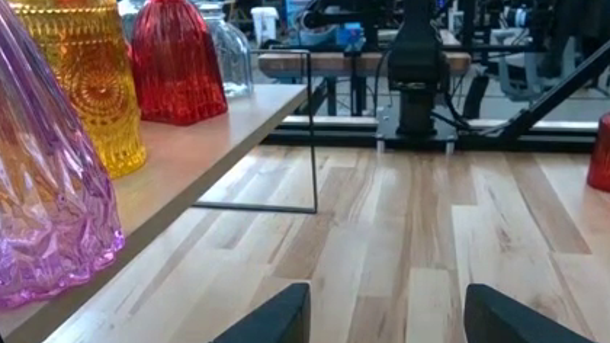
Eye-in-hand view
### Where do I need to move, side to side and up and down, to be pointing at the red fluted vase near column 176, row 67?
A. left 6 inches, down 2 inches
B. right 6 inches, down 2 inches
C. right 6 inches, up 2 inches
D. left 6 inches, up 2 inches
D

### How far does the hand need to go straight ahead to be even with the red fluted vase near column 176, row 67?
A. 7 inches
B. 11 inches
B

